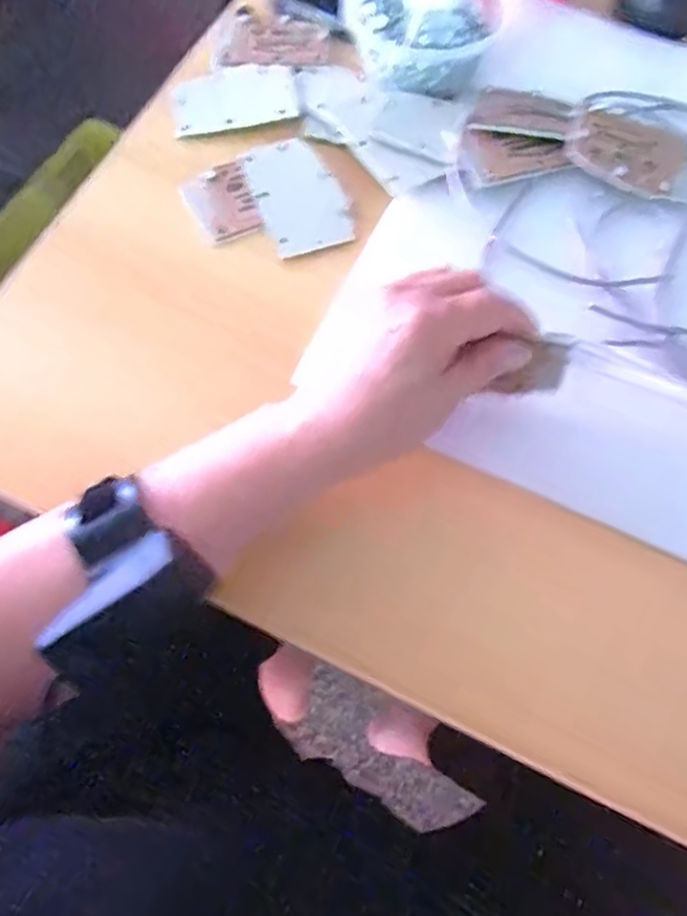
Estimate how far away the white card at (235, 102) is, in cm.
44.3
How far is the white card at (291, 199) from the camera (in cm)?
41.3
